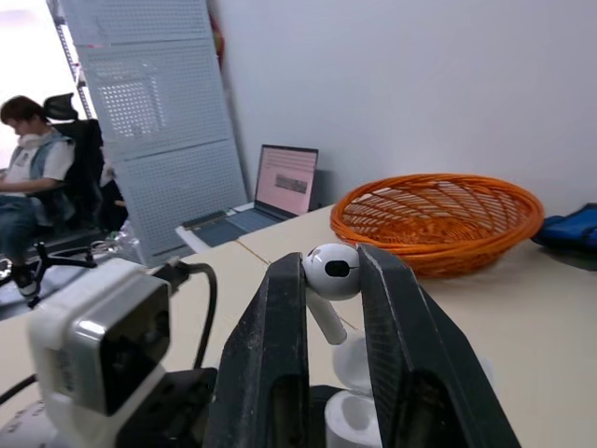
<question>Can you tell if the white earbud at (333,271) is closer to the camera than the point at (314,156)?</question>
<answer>Yes.</answer>
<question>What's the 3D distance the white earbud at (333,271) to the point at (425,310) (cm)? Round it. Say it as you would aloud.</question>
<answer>Three centimetres.</answer>
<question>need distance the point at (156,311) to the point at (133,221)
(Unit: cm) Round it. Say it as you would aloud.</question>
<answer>One hundred twenty-seven centimetres.</answer>
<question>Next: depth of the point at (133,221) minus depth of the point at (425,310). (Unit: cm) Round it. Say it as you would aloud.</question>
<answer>One hundred twenty-three centimetres.</answer>
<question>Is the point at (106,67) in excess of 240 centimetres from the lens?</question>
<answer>No.</answer>
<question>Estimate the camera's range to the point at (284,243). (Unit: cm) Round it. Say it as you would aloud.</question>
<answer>Sixty-one centimetres.</answer>
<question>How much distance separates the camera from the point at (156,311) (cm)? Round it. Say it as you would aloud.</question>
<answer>Fifteen centimetres.</answer>
